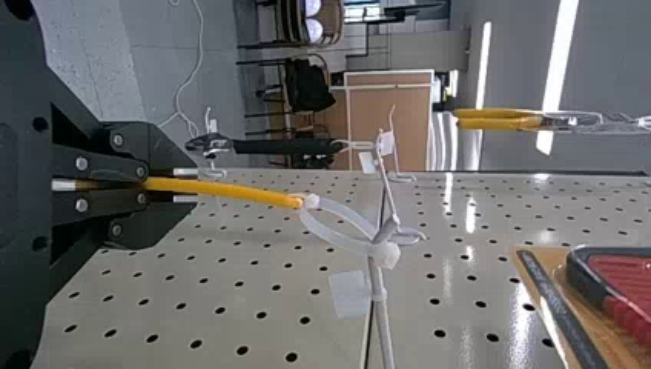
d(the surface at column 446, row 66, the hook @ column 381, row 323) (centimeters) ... 604
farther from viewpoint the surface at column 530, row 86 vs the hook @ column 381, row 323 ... surface at column 530, row 86
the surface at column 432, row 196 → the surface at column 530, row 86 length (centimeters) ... 313
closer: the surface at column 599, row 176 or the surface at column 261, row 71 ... surface at column 599, row 176
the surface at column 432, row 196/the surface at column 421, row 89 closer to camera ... surface at column 432, row 196
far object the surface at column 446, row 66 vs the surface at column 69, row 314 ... surface at column 446, row 66
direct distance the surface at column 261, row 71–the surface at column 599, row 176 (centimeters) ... 340
